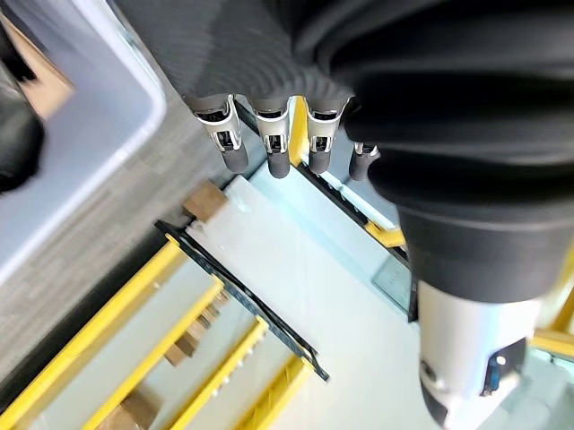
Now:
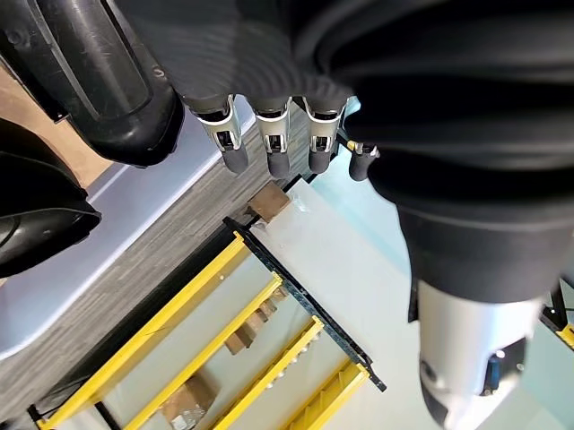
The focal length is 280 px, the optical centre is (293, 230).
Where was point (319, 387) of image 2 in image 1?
[267, 386]
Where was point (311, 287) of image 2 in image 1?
[255, 287]
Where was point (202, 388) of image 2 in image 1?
[141, 406]
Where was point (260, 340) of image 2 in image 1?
[203, 348]
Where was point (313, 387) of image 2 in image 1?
[261, 387]
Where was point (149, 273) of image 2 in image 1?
[67, 288]
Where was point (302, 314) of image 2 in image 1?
[246, 316]
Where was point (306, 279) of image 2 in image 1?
[249, 280]
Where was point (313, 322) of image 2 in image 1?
[257, 322]
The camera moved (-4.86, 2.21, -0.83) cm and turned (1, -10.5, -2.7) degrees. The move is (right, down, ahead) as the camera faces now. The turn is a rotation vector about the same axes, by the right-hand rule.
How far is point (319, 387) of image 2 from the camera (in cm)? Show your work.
In image 1: (267, 386)
Lens distortion: small
Without the rotation = (267, 386) rotated by (-1, 10.5, 2.7) degrees = (311, 392)
Parallax in x = 311 - 319 = -8 px, too small to triangulate
Depth by eye ≈ 165.8 cm
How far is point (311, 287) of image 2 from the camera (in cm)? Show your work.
In image 1: (255, 287)
Lens distortion: small
Without the rotation = (255, 287) rotated by (-1, 10.5, 2.7) degrees = (304, 291)
Parallax in x = 304 - 311 = -7 px, too small to triangulate
Depth by eye ≈ 184.2 cm
